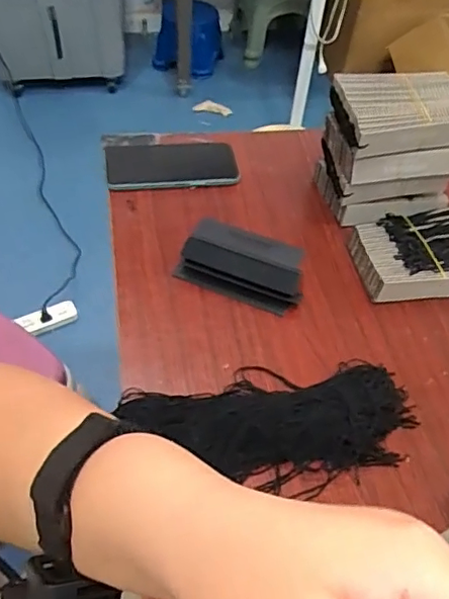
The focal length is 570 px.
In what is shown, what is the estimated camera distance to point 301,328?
1.878 ft

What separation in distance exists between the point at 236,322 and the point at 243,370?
5.7 centimetres

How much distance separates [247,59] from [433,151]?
1878 millimetres

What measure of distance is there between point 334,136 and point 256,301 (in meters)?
0.207

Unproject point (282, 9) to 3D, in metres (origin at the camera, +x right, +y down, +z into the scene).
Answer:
(0.227, -1.130, 2.180)

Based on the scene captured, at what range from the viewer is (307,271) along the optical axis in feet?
2.039

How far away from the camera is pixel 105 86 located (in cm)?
215.3

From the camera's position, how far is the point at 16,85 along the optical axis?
216.8 cm

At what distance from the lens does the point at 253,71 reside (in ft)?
7.398

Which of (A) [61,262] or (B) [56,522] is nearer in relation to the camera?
(B) [56,522]

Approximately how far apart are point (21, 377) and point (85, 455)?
9.8 centimetres

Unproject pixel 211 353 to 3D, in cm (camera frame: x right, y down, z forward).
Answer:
(-1.2, 5.1, 54.4)

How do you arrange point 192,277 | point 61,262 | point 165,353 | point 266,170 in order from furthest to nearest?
point 61,262
point 266,170
point 192,277
point 165,353

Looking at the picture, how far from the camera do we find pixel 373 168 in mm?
600

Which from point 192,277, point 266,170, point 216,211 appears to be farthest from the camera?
point 266,170

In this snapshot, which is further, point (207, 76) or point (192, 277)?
point (207, 76)

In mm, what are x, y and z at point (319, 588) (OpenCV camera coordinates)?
(26, 79, 157)

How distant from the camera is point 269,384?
521 mm

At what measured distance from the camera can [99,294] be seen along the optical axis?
4.878ft

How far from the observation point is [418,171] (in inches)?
24.17

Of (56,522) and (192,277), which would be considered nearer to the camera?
(56,522)

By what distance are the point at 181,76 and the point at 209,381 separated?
201.2 cm

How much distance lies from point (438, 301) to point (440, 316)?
1.8cm
